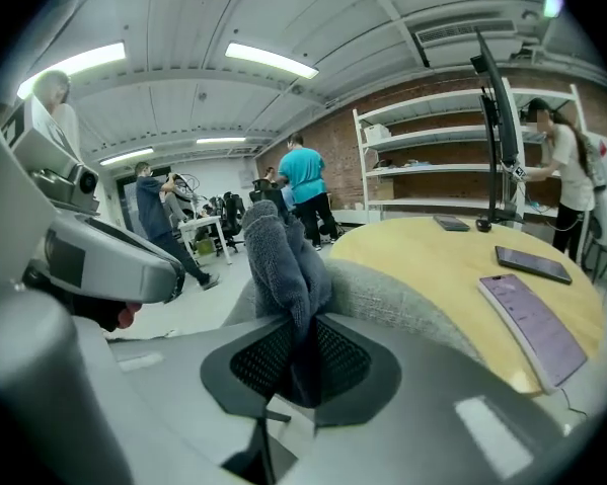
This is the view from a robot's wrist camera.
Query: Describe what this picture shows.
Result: A gripper holds a dark fuzzy cloth beside a round yellow table with flat devices on it, in a workshop-like room with several people, white shelves and a brick wall.
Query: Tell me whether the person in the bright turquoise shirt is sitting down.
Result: No, they're standing.
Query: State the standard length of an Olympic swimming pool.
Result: 50 metres
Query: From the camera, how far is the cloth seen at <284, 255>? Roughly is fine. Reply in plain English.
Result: The distance between the camera and the cloth seen at <284, 255> comes out to 4 inches.
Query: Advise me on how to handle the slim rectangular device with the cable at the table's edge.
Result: Hold it flat by its sides with a gentle grip, and take care not to tug the cable or let it slip off the edge.
